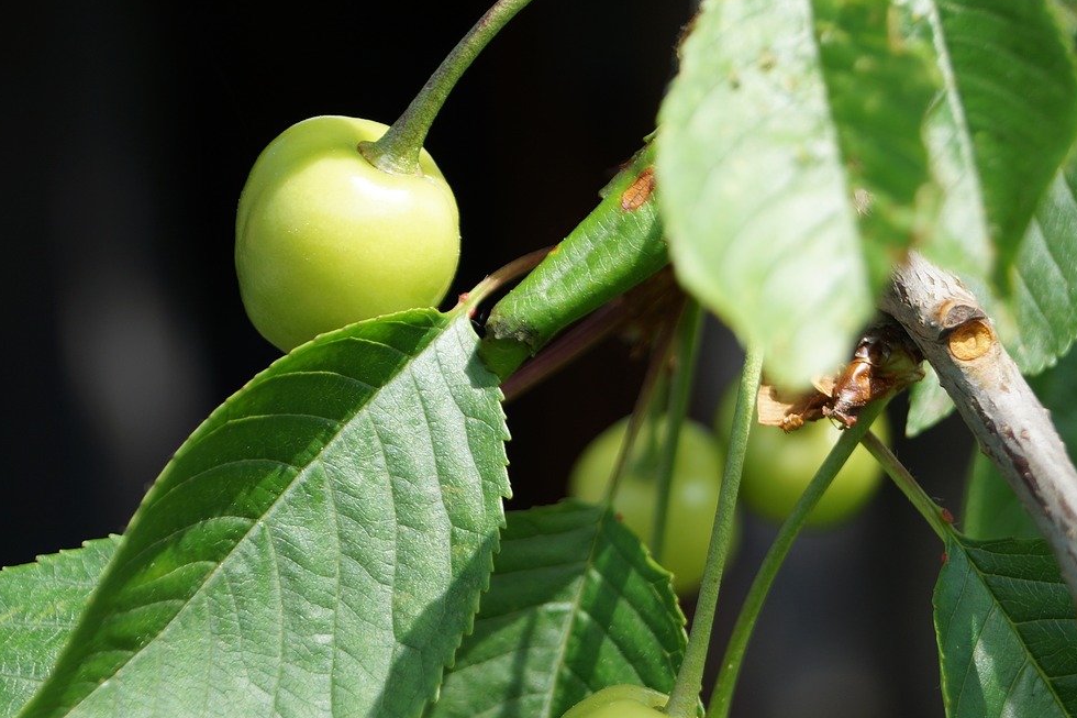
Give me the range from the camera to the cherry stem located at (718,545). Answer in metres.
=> Around 0.165 metres.
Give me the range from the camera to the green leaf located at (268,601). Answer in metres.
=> Around 0.159 metres.
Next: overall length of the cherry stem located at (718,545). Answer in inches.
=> I make the cherry stem located at (718,545) about 1.2 inches.
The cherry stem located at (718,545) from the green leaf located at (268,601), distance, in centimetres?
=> My estimate is 3.7 centimetres.
